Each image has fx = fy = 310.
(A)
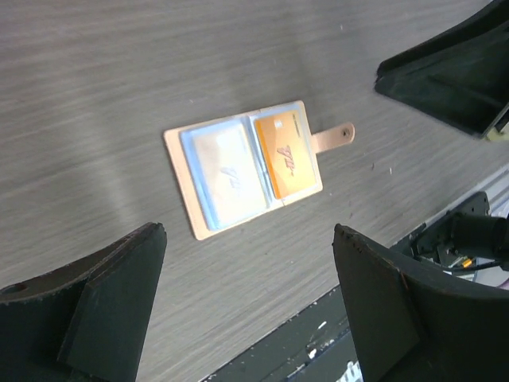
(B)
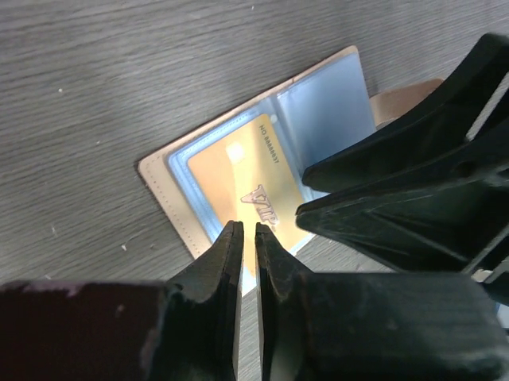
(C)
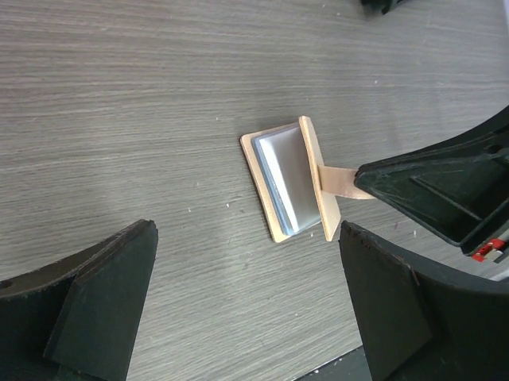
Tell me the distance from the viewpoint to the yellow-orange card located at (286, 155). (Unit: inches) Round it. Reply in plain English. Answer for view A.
13 inches from the camera.
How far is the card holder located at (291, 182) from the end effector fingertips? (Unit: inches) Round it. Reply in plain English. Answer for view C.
Looks like 6 inches.
